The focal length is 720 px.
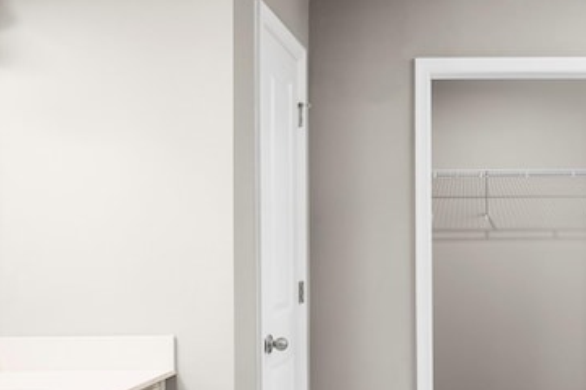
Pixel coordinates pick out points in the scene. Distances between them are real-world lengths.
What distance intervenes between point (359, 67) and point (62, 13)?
56.0 inches

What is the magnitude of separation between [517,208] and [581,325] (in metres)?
0.93

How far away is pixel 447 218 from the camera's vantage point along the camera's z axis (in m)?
5.03

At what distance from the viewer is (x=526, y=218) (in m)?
4.97

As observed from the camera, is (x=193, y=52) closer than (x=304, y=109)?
Yes

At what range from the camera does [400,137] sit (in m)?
3.31

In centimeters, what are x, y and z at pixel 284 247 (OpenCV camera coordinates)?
(-3, 21, 290)

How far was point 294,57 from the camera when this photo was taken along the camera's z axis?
3.12 meters

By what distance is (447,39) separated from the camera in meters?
3.36

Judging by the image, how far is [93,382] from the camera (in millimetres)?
2090

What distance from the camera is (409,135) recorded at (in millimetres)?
3310

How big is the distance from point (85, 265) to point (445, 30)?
1.98 metres

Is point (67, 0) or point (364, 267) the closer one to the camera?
point (67, 0)

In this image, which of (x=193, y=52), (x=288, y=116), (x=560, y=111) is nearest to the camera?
(x=193, y=52)

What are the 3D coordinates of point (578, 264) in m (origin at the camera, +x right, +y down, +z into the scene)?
(1.99, 0.48, 4.92)

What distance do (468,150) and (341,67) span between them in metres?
1.93

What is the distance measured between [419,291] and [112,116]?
1.61 m

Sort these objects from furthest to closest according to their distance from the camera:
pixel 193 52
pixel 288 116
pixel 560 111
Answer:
1. pixel 560 111
2. pixel 288 116
3. pixel 193 52

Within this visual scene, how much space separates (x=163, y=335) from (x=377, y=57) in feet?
5.67

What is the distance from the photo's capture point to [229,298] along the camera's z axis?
2243mm

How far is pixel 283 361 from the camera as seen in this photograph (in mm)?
2852

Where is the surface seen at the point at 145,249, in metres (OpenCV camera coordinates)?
(-0.46, 0.17, 2.29)

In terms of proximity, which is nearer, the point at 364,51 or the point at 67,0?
the point at 67,0
